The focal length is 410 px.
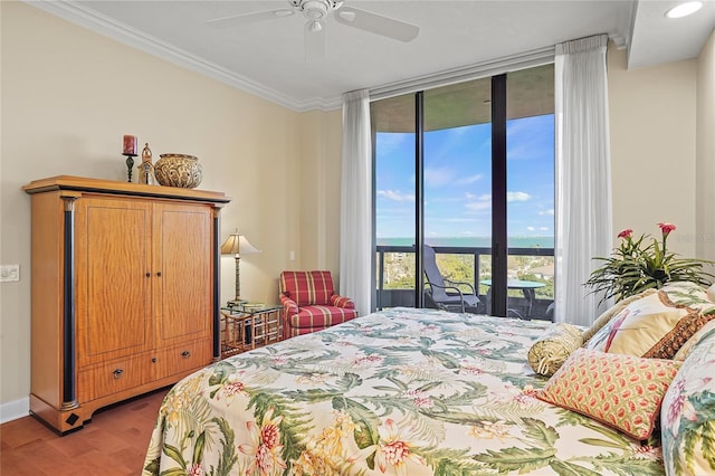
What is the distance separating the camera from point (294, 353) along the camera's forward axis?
6.28ft

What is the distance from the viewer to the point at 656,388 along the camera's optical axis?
1.13 meters

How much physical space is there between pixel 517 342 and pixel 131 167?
3.01m

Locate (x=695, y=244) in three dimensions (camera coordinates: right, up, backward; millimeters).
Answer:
(2605, -47, -3123)

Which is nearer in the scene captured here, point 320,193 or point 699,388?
point 699,388

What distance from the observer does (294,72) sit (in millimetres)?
4184

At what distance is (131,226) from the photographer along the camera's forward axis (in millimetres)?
2883

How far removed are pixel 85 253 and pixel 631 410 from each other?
2961 mm

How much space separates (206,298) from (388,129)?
2.83 metres

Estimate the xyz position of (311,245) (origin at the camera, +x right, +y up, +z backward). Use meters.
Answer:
(-0.58, -0.09, -5.10)

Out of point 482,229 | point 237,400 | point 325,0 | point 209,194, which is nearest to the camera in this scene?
point 237,400

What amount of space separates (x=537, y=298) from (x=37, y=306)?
414 cm

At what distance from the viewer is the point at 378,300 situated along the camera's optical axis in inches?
194

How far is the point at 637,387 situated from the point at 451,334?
115 centimetres

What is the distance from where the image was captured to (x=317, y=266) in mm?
5047

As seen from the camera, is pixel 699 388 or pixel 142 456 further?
pixel 142 456

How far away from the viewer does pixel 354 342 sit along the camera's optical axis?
213 cm

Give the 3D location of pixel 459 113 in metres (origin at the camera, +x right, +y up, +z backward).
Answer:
(1.12, 1.37, -4.45)

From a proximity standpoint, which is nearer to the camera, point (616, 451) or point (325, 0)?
point (616, 451)

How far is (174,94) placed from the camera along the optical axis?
3742 millimetres

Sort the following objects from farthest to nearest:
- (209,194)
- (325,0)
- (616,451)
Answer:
(209,194), (325,0), (616,451)

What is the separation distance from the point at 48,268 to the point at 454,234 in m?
3.63

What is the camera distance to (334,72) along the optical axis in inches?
166
